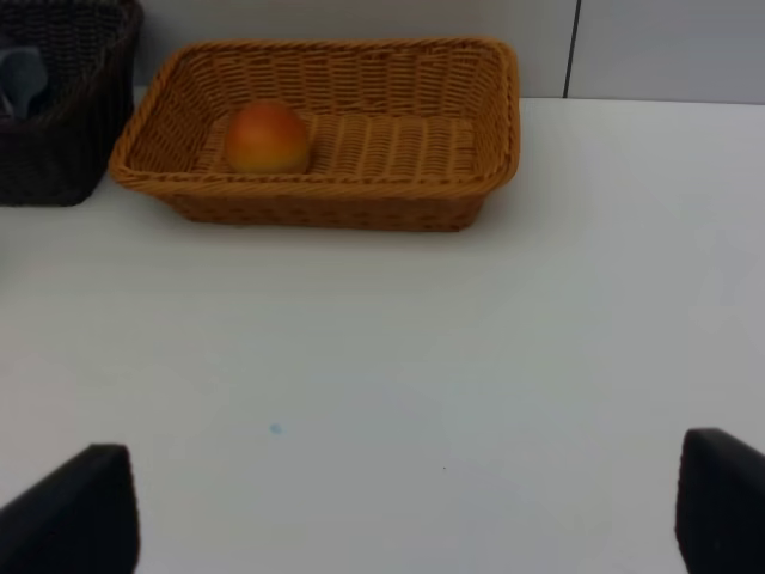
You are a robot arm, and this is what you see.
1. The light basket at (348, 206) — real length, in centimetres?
30.0 centimetres.
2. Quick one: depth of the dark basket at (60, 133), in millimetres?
Close to 542 millimetres.
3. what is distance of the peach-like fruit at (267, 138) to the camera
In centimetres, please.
Roughly 56.3 centimetres.
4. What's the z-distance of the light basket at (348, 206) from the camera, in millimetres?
Looks like 537 millimetres.
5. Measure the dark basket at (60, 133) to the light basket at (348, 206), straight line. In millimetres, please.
Best guess: 219 millimetres.
